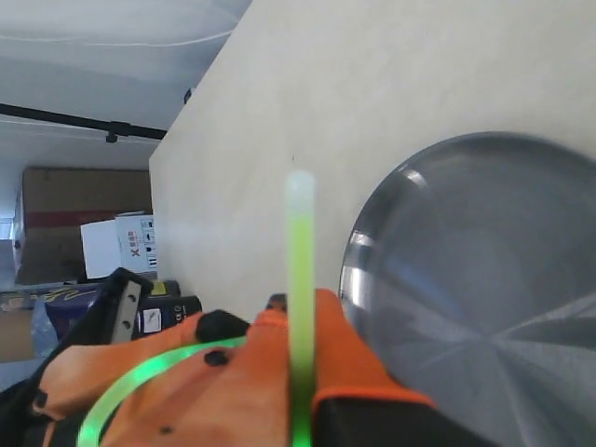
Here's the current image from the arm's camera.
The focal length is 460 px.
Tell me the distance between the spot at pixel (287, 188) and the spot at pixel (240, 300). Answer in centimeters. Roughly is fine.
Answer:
17 centimeters
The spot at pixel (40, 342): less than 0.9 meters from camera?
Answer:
yep
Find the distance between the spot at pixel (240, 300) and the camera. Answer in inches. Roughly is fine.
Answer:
22 inches
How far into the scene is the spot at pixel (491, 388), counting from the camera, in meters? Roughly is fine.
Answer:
0.28 meters
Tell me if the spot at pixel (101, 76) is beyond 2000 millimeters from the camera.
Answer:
nope
